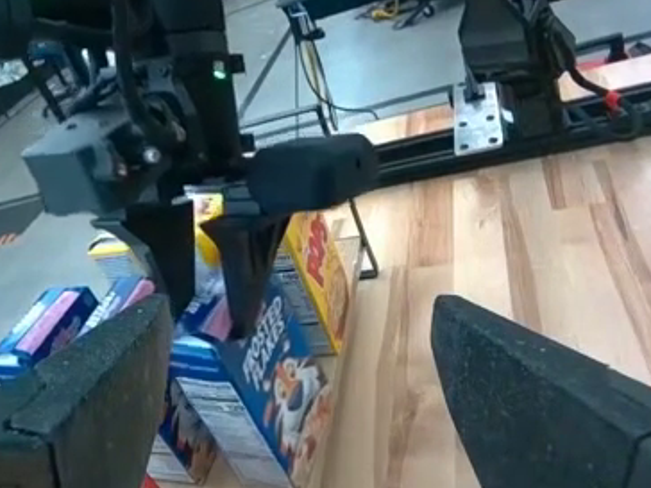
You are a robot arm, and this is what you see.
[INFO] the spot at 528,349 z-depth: 86 millimeters
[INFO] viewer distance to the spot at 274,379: 342 millimeters
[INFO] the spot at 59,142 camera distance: 229 millimeters
